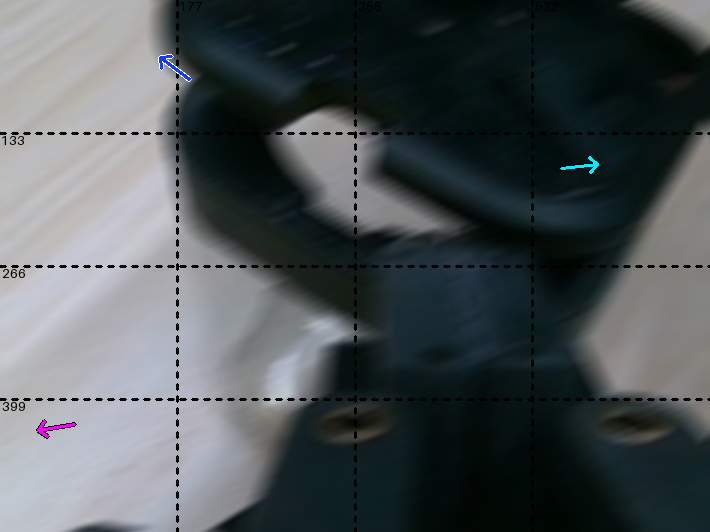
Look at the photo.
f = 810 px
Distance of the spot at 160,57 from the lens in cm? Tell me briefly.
Around 26.5 centimetres.
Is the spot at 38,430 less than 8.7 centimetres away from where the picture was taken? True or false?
false
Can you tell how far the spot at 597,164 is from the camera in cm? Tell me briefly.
Maybe 11.9 centimetres.
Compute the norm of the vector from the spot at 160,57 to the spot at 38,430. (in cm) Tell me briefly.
About 13.3 centimetres apart.
